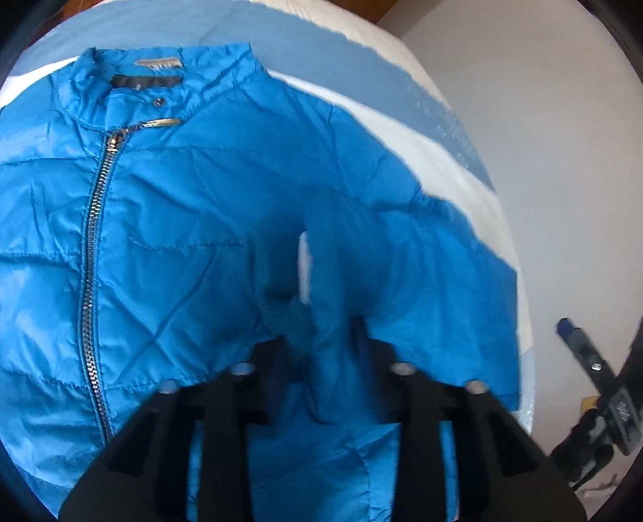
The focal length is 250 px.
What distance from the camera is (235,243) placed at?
0.112 meters

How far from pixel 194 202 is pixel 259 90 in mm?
102

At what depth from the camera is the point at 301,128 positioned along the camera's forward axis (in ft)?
0.492

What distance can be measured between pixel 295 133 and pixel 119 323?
14.8 centimetres

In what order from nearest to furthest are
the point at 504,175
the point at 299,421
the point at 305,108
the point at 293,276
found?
the point at 299,421
the point at 293,276
the point at 305,108
the point at 504,175

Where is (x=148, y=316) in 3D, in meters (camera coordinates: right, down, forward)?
(-0.069, 0.021, 0.079)

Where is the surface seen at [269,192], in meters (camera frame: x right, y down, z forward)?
(-0.028, -0.039, 0.127)

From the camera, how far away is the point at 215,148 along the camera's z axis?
0.379ft

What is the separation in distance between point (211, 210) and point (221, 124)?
5.8cm

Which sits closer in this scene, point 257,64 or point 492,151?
point 257,64

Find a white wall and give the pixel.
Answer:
[542, 160]

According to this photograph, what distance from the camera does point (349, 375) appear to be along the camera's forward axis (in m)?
0.106

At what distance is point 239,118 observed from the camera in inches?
4.94

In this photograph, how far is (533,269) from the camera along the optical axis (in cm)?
45.3

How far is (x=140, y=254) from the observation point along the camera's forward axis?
0.083m

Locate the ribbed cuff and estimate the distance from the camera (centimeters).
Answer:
(287,311), 11.7 centimeters

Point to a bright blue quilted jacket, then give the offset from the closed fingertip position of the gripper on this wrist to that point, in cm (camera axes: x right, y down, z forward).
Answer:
(168,224), offset (-6.7, -5.2, -3.7)

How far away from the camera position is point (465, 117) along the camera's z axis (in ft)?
1.855

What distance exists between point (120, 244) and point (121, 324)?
0.110ft

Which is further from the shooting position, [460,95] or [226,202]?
[460,95]
